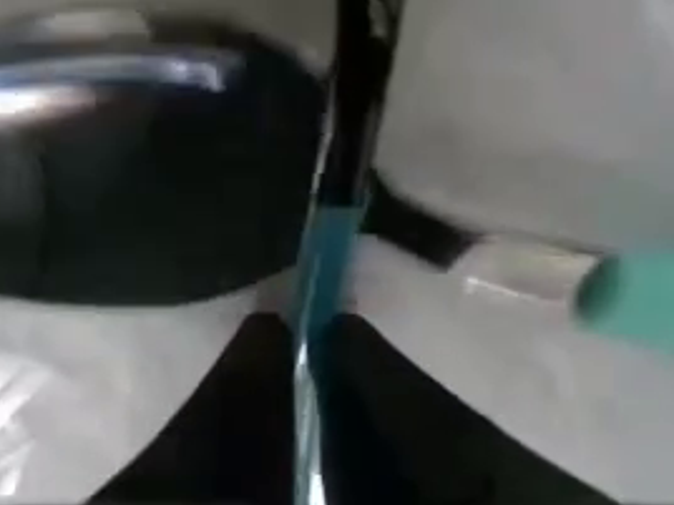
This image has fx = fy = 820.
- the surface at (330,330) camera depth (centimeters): 10.0
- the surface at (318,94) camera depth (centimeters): 9.0
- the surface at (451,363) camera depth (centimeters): 12.0
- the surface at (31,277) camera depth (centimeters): 9.7
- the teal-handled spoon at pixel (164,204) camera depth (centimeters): 9.5
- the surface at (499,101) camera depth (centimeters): 9.4
